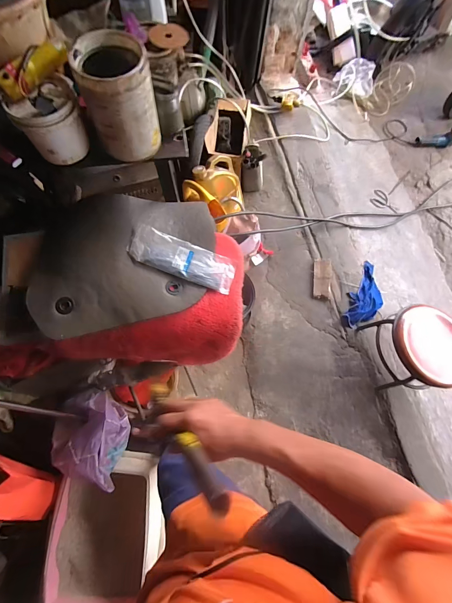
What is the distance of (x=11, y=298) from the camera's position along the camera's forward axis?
72.4 centimetres

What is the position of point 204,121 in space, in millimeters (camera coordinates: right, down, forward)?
(-91, -748, 1261)

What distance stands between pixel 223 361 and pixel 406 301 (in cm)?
83.5

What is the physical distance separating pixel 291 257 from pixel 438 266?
770 millimetres

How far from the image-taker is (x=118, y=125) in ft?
1.89

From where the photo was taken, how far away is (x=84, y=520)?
1.04 m

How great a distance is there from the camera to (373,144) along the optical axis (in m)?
1.71

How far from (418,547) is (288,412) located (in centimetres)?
97.3

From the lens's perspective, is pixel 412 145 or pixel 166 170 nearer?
pixel 166 170

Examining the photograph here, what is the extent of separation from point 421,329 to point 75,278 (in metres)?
1.06

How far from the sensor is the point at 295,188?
1.47 meters

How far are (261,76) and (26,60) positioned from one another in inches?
58.73

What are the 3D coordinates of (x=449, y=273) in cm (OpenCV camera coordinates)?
(111.4, -13.9, 151.4)

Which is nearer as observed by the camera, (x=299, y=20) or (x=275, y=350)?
(x=275, y=350)

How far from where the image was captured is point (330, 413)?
1.18 meters

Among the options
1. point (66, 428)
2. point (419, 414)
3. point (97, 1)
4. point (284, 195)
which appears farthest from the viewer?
point (284, 195)

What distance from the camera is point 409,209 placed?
157.2 centimetres

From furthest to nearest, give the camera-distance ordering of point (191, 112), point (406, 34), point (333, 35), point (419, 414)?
point (333, 35) → point (406, 34) → point (191, 112) → point (419, 414)

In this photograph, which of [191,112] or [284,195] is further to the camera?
[284,195]

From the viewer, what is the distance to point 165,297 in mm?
731

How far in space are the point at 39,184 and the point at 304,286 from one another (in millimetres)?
1010

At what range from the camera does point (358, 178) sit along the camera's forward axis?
5.179 feet

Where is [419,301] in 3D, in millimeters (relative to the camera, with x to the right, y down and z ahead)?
(866, -1, 1353)
